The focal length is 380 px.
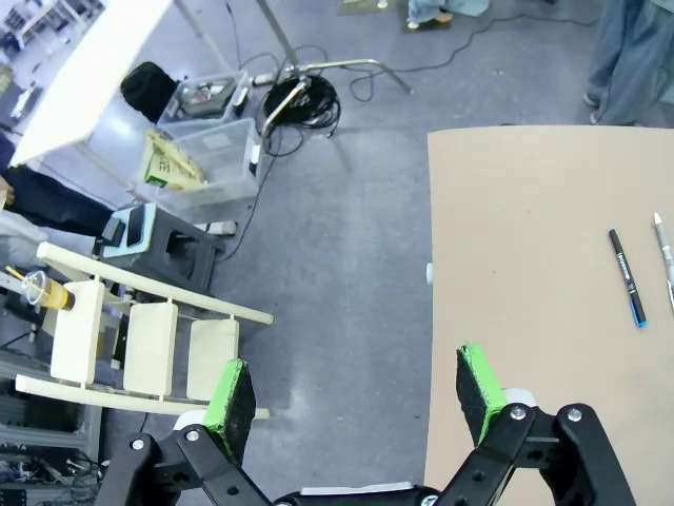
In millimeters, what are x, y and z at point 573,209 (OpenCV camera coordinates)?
(314, -64, 435)

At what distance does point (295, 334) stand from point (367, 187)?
67.5 cm

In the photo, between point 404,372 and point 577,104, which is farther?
point 577,104

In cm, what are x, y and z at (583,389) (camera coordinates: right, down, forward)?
(28.8, 15.3, 35.9)

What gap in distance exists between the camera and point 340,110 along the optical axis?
5.893 ft

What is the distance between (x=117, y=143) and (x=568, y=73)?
2901 millimetres

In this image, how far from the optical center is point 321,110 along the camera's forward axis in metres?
1.799

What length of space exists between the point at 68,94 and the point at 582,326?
168.4 centimetres

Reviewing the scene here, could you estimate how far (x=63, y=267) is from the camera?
966 millimetres

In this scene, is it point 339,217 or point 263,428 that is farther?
point 339,217

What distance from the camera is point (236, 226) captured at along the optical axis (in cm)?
172.8

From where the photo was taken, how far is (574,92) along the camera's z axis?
1448mm

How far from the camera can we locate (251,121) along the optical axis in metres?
1.726

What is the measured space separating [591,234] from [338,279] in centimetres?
111.5

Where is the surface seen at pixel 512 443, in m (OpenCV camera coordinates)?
(0.043, 0.045, 0.079)

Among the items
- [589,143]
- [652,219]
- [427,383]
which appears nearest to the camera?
[652,219]

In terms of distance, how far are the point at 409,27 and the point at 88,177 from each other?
2417 mm

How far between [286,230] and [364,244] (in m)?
0.357

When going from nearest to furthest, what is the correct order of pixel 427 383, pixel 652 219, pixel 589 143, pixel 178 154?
1. pixel 652 219
2. pixel 589 143
3. pixel 427 383
4. pixel 178 154

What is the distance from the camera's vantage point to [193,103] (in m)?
1.973

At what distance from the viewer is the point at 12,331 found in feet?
6.905

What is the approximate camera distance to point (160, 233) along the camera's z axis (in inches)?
53.38
